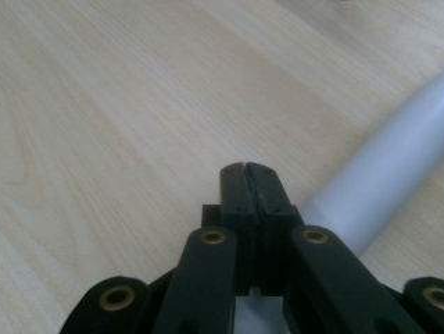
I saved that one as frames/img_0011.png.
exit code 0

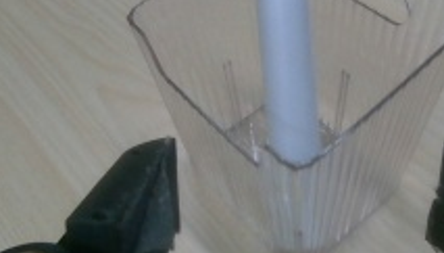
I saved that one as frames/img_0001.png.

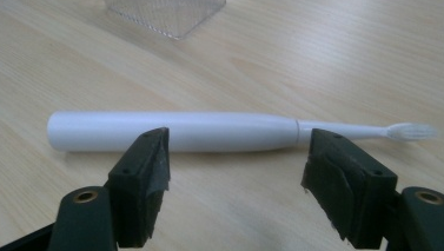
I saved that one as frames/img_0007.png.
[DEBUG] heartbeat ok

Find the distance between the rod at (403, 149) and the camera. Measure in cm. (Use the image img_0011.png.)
12.3
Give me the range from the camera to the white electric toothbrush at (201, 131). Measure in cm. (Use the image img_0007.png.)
15.1
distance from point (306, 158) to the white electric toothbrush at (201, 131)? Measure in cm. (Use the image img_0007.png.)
6.9
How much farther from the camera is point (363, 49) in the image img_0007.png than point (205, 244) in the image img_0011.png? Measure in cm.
15.6
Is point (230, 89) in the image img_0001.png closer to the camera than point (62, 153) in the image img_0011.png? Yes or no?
no
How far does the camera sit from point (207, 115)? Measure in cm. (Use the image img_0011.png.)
14.3
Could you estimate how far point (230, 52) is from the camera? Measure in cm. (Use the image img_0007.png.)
22.1
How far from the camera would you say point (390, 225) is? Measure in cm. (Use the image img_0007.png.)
6.9
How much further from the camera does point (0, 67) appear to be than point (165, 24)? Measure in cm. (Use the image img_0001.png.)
13.4
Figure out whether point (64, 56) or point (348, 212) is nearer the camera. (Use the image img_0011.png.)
point (348, 212)
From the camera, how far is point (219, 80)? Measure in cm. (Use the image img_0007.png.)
20.2
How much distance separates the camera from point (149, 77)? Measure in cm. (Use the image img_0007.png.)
20.3
